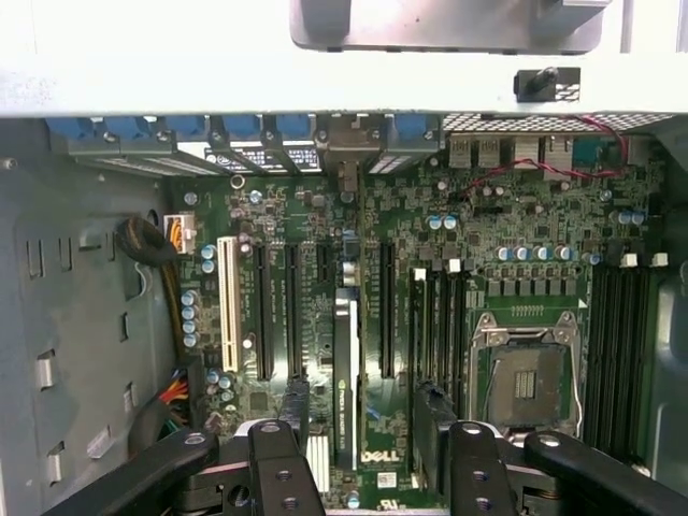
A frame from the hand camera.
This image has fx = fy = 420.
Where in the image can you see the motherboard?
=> <517, 232>
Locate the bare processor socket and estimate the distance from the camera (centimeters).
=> <528, 375>, 28.9 cm
